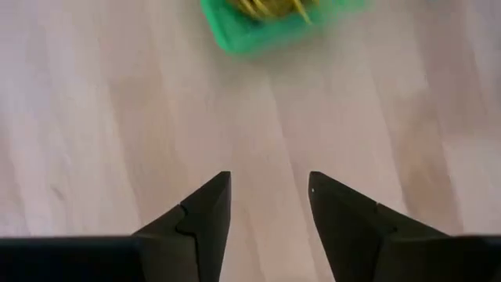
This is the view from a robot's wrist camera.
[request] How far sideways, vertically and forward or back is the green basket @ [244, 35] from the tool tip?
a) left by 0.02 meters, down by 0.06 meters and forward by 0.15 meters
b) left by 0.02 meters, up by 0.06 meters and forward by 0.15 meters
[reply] b
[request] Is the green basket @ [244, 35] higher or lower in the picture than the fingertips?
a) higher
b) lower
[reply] a
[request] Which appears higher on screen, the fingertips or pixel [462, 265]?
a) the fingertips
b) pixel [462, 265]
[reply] a
